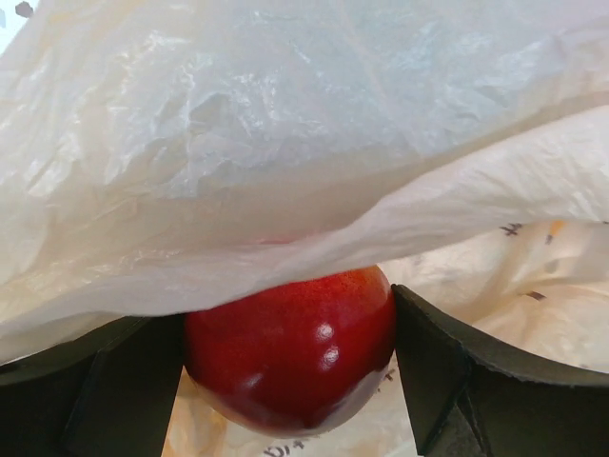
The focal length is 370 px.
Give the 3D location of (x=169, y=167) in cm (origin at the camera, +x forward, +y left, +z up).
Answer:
(18.3, 7.0, 3.2)

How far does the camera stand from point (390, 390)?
6.57 inches

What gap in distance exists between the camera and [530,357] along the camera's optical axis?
7.8 centimetres

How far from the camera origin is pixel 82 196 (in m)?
0.184

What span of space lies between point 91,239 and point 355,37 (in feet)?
0.562

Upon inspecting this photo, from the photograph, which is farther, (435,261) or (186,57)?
(435,261)

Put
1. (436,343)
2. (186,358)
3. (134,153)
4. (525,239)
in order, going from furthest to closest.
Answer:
(525,239), (134,153), (186,358), (436,343)

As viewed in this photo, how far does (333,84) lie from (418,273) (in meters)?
0.116

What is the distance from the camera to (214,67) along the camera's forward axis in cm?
18.4

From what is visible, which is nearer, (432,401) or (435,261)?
(432,401)

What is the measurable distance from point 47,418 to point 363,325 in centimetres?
7.8

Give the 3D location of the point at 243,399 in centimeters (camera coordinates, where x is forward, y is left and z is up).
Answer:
(10.6, 1.9, -4.8)

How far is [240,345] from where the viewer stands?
4.17 inches

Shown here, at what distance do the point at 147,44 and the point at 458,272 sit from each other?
20.8 centimetres

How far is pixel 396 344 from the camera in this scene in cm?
12.9

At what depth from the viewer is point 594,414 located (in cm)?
4.6

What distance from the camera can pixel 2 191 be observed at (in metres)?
0.178

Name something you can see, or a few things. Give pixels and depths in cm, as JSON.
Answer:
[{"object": "shiny red fruit", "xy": [285, 357], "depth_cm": 10.3}]
